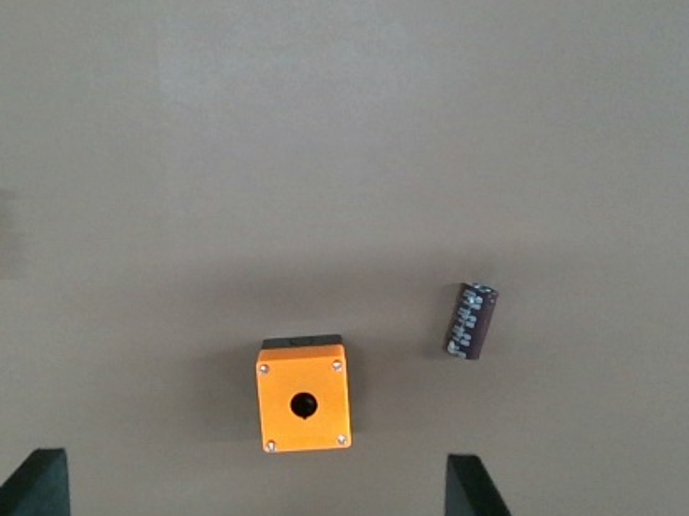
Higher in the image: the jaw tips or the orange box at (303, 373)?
The orange box at (303, 373)
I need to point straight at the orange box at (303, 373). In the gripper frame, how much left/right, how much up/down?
0.5 in right, 3.6 in down
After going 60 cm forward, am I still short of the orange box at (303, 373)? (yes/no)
No
